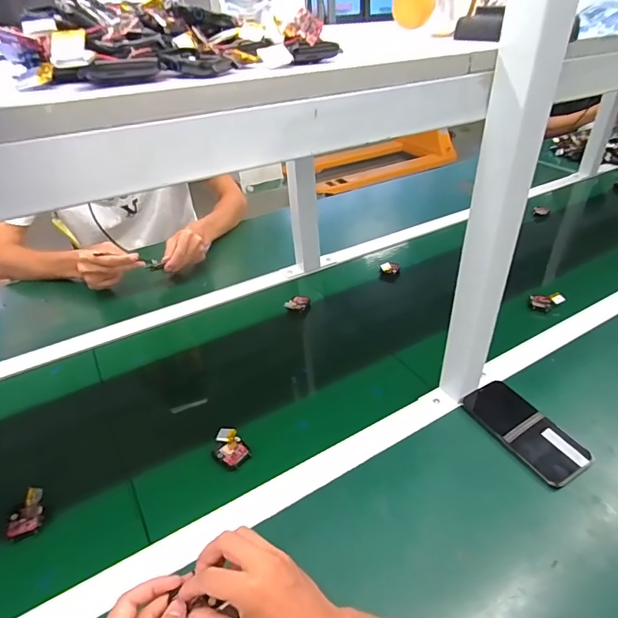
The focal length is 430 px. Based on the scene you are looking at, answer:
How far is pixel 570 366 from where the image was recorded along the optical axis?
59.4 cm

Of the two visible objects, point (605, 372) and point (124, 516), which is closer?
point (124, 516)

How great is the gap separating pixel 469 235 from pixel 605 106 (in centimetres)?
94.1

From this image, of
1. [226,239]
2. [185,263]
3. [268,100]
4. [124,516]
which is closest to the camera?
[268,100]

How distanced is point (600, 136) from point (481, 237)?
0.950 m

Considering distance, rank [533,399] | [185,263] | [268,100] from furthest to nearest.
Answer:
[185,263], [533,399], [268,100]

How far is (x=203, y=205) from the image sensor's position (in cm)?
119.0

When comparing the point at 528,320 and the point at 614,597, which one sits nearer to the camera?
the point at 614,597

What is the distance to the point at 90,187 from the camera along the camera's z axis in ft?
0.928

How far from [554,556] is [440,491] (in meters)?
0.125

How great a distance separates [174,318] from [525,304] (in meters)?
0.642

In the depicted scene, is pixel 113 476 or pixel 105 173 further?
pixel 113 476

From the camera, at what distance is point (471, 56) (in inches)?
14.10

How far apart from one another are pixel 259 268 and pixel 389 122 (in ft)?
1.975

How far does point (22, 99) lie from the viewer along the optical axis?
0.246 m

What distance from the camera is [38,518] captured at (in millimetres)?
477

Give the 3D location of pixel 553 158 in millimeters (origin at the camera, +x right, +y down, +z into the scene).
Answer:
(774, -473, 1319)

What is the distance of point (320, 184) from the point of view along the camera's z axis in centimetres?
271.0

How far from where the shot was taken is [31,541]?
0.466 meters

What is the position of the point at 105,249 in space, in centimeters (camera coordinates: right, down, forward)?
(-37.4, -10.8, 83.0)

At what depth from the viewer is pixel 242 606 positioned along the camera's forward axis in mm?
317

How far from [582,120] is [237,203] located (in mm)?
1198

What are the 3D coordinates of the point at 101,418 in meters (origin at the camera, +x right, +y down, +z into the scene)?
(-0.312, 0.168, 0.660)
